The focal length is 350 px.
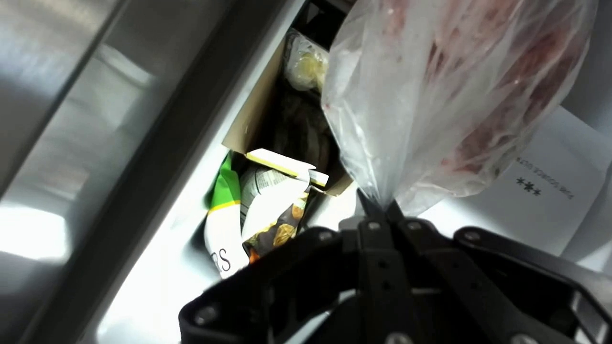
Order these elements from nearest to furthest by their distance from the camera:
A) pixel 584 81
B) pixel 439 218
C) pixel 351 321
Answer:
1. pixel 351 321
2. pixel 439 218
3. pixel 584 81

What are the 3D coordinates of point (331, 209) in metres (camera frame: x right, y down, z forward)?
(0.030, 0.048, 0.475)

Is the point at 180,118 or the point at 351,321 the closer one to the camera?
the point at 351,321

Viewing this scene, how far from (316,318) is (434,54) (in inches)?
4.38

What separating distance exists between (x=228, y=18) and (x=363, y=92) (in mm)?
152

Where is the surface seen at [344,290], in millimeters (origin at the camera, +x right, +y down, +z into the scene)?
(13, 42, 127)

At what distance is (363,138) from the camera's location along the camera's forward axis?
0.488ft

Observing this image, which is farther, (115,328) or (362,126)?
(115,328)

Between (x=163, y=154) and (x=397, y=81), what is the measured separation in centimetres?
17.3

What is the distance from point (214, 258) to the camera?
481mm

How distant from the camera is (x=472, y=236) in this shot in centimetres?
12.0

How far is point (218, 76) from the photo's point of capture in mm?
249

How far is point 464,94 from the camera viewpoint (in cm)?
14.8

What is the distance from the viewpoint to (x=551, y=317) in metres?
0.101

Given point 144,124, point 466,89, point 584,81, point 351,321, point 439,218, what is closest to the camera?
point 351,321

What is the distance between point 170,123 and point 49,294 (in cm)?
14.6

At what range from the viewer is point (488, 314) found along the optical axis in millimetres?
77

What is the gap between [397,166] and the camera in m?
0.148

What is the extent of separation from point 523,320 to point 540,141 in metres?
0.253

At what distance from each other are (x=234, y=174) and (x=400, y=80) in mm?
367

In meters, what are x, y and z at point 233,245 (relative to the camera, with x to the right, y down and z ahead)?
(-0.099, 0.094, 0.456)

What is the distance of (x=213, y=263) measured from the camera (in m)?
0.517

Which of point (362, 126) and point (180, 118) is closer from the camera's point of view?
point (362, 126)
